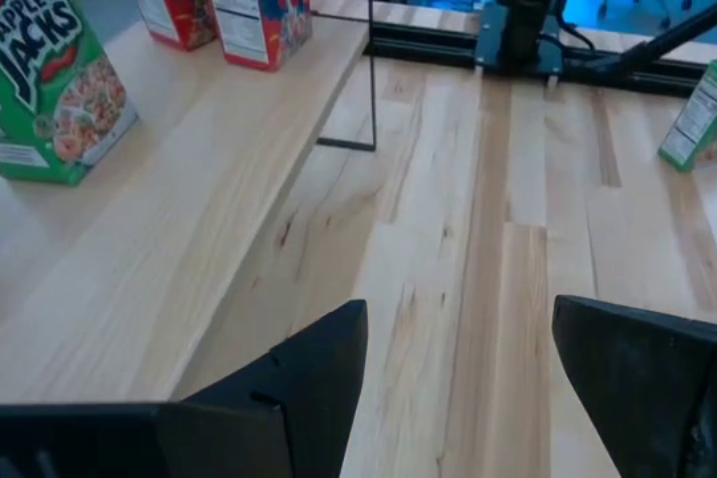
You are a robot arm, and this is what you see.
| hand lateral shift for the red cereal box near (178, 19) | left 19.8 centimetres |
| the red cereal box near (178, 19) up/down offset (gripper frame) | up 10.6 centimetres |
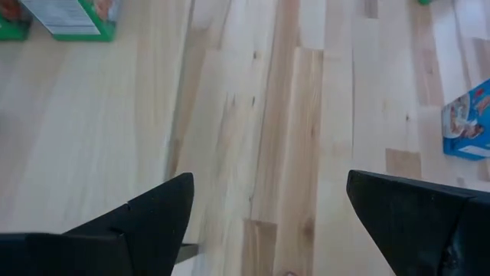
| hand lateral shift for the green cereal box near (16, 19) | left 18.2 centimetres |
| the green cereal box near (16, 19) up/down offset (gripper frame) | up 7.7 centimetres |
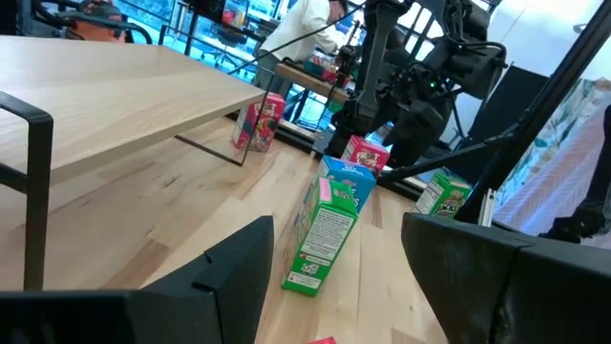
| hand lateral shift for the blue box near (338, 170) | right 2.8 centimetres |
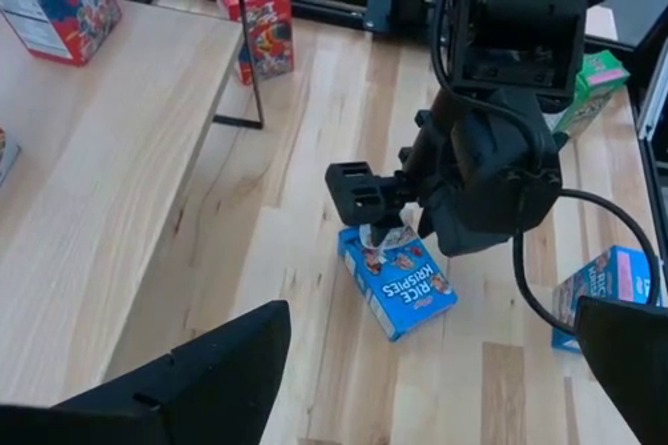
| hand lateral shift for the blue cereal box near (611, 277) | right 19.0 centimetres |
